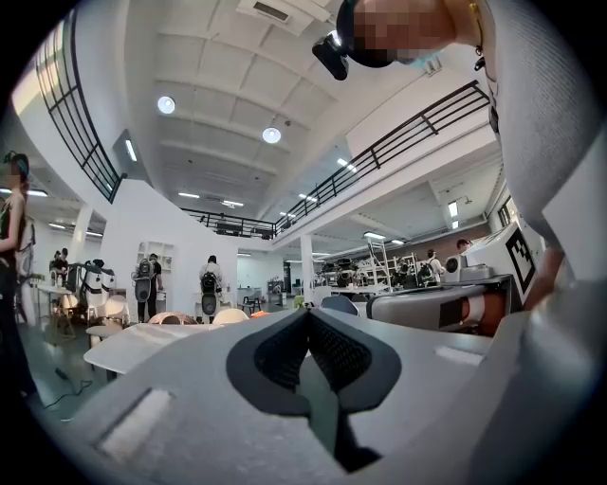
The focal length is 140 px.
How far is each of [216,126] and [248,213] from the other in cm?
614.9

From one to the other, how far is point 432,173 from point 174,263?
5.56 m

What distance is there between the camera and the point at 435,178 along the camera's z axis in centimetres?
191.1

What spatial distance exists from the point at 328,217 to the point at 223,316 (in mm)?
2995

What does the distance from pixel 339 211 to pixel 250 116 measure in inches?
176.28

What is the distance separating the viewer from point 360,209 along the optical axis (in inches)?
114.22

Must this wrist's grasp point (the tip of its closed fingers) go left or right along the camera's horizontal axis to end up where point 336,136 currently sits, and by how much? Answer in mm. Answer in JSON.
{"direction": "right", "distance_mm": 875}

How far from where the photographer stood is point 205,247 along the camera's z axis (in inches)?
132.62

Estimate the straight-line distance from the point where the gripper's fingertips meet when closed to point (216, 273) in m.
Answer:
3.48

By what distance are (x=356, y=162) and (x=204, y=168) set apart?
6.49 metres

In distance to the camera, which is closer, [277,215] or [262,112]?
[262,112]

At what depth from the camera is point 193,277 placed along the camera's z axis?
298.3cm

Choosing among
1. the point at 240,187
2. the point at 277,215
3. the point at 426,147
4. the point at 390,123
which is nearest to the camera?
the point at 426,147

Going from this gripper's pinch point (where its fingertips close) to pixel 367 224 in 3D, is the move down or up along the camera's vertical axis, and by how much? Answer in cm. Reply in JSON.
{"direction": "up", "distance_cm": 45.0}

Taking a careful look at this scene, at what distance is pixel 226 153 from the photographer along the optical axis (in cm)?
511.7

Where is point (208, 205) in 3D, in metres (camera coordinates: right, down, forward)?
(-6.119, -2.043, 7.789)

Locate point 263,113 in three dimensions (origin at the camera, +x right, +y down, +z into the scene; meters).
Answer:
(-1.463, -4.197, 3.810)

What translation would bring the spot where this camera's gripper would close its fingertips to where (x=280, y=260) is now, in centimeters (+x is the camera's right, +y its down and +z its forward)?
(-133.3, 110.3, 693.3)

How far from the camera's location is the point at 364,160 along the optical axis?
9.598ft

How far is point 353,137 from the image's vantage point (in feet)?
11.01

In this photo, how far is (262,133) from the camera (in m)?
4.56

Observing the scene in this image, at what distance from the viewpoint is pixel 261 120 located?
4.08 m

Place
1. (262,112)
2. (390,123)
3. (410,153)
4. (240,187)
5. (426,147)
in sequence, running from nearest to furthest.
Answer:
1. (426,147)
2. (410,153)
3. (390,123)
4. (262,112)
5. (240,187)

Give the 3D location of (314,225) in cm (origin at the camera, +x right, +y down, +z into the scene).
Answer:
(21.0, -33.1, 392.7)

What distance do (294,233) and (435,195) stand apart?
401.4 cm

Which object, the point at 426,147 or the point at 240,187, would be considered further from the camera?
the point at 240,187

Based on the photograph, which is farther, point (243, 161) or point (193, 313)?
point (243, 161)
